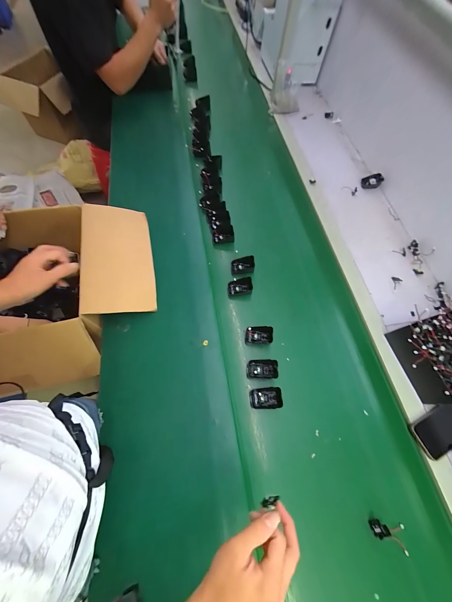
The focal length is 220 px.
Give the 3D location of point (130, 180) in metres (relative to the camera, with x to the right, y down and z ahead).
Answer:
(-0.560, -0.709, 1.320)

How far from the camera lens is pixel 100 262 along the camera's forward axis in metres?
0.70

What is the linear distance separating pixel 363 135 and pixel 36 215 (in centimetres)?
147.0

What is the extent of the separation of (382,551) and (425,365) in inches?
14.70

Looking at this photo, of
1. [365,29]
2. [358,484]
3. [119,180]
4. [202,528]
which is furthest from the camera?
[119,180]

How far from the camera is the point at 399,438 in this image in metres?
0.51

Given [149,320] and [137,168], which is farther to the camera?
[137,168]

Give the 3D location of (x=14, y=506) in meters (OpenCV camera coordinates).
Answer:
(-0.215, 0.208, 0.228)

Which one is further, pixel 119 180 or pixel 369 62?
pixel 119 180

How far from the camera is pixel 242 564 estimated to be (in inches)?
10.11

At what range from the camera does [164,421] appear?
0.54m

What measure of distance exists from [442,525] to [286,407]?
359 mm

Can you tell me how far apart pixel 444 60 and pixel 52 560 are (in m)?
1.69

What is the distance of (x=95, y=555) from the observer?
1.314 feet

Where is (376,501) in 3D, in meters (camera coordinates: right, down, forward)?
(0.310, 0.411, 0.461)

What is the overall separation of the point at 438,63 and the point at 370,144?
0.33 meters

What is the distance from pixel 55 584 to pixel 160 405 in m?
0.30

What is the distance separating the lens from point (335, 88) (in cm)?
101.3

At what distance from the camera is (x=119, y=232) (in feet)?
2.30

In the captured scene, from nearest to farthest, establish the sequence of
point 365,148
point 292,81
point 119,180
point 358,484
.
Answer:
point 358,484 → point 292,81 → point 365,148 → point 119,180

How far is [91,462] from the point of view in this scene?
37.0 centimetres

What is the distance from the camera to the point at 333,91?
3.384 ft

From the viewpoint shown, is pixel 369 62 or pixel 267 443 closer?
pixel 267 443
